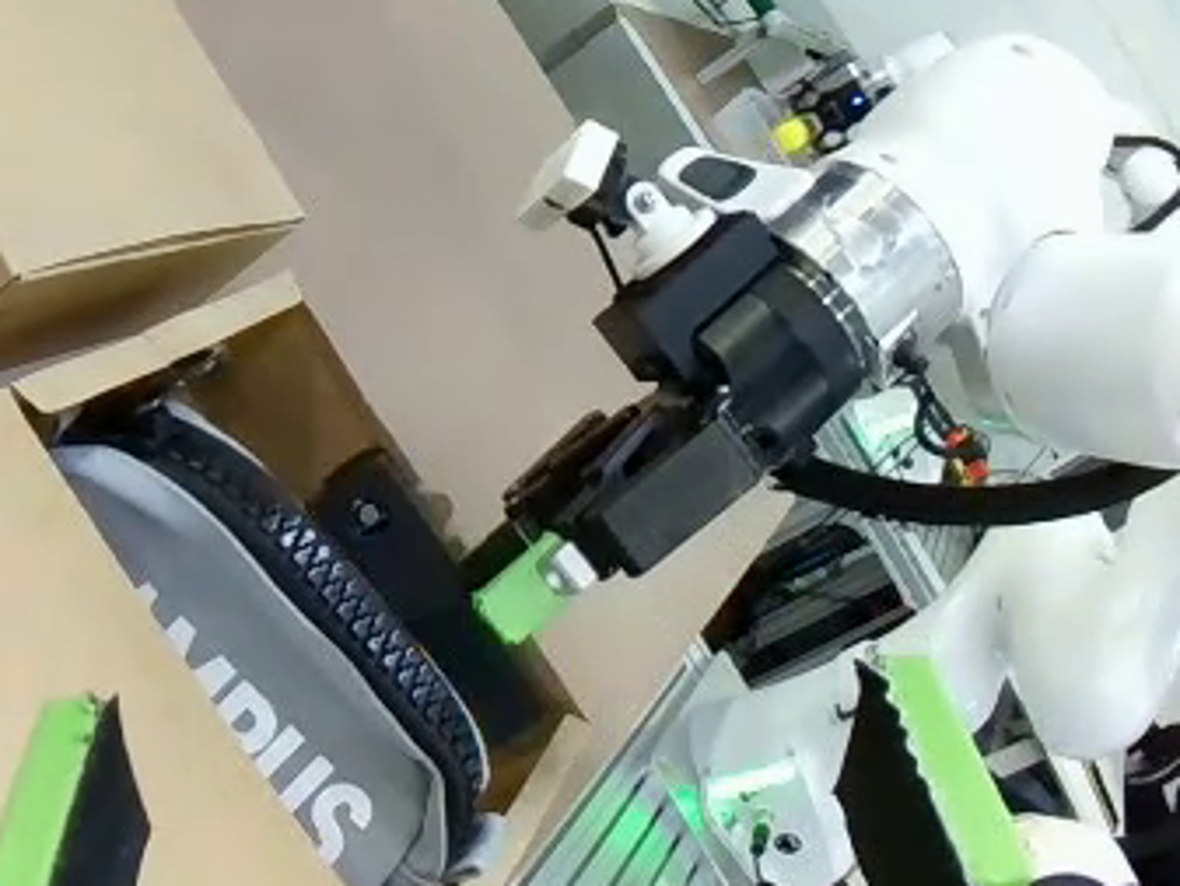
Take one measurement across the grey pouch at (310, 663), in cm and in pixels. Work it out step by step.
Actual span ≈ 19.7 cm
Endpoints: (134, 411), (459, 876)
Span in pixels = √((459 - 134)² + (876 - 411)²) = 567 px
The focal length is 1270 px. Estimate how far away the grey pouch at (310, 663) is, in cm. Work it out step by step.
Depth = focal length × actual span / span in pixels = 1270 × 19.7 / 567 = 44.1 cm
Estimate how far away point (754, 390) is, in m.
0.466
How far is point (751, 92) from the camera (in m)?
2.187
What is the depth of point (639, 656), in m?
0.786
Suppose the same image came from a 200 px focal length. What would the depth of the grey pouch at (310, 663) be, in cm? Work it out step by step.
Depth = focal length × actual span / span in pixels = 200 × 19.7 / 567 = 6.9 cm
